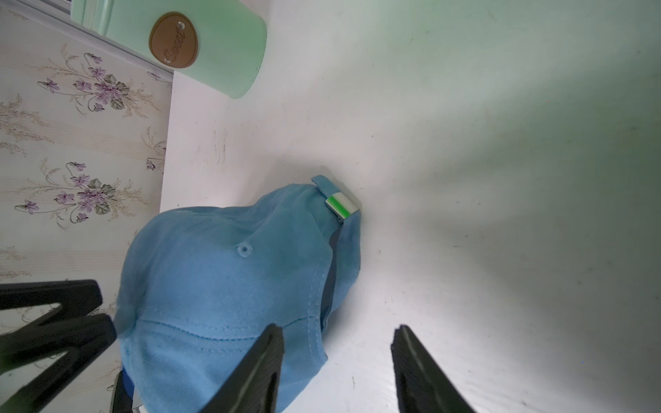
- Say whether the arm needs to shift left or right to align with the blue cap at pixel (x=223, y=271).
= left
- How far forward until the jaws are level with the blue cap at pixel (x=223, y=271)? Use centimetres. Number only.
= 2.8
